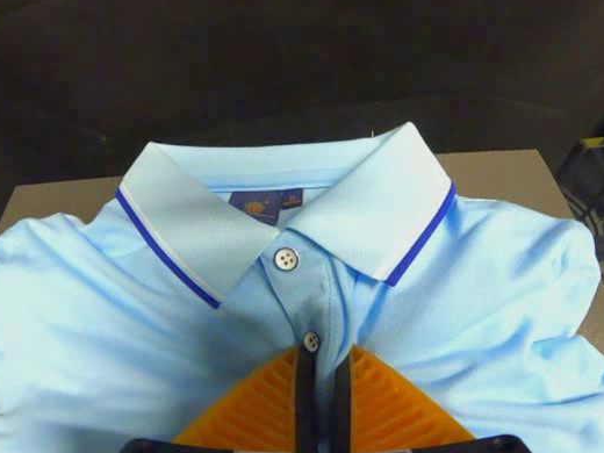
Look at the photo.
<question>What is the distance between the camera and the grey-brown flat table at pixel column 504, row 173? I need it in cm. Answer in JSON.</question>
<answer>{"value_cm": 21.4}</answer>
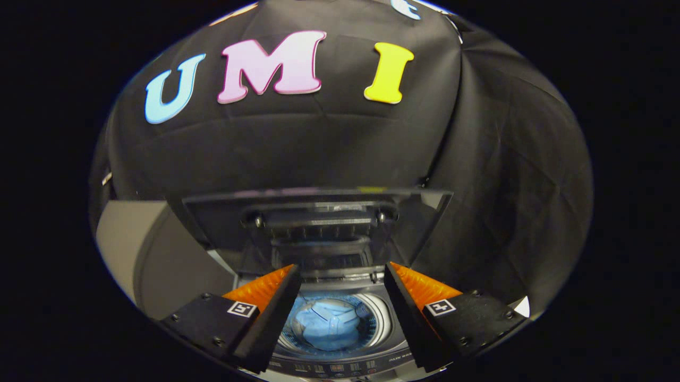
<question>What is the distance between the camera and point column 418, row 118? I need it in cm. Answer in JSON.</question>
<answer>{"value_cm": 58.8}</answer>
